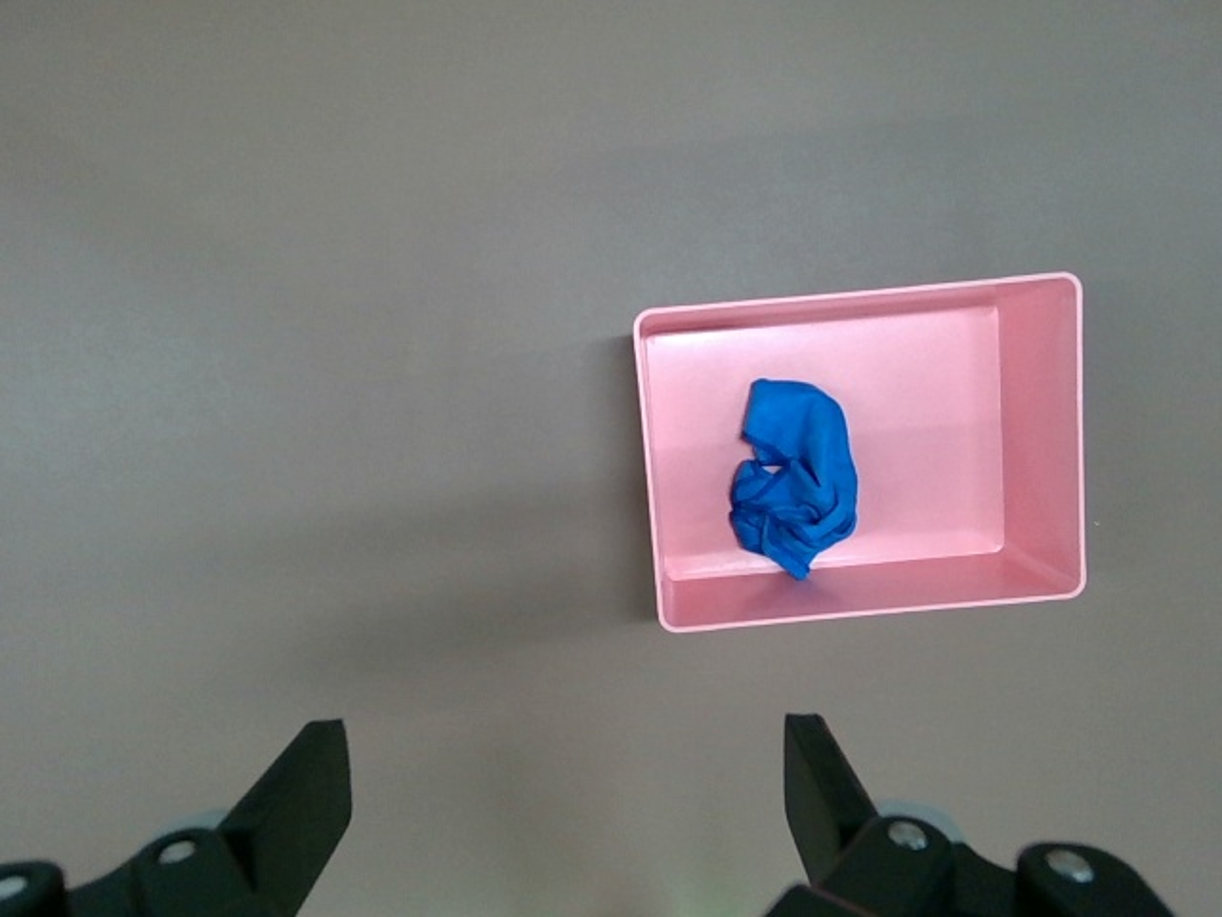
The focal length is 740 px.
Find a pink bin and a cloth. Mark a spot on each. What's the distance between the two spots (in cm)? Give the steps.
Pink bin: pixel (951, 377), depth ≈ 62.6 cm
Cloth: pixel (795, 491), depth ≈ 62.4 cm
Offset across the image ≈ 16.6 cm
Depth offset = 62.6 - 62.4 = 0.2 cm
Total distance = √(offset across the image² + depth offset²) = √(16.6² + 0.2²) = 16.6 cm
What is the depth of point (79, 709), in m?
0.68
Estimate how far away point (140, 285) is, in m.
0.63
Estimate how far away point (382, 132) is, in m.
0.61
